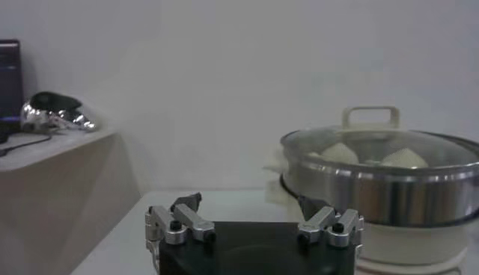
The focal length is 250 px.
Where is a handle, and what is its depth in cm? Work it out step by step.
Location: (393, 123)
Opposite edges: (342, 117), (399, 117)
Apparent size = 399 − 342 = 57 px
Actual size ≈ 16.4 cm
Distance from the camera = focal length × actual size ÷ apparent size = 250 × 16.4 ÷ 57 = 71.9 cm
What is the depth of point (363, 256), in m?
0.31
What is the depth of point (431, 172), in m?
0.27
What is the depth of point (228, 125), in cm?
73.7
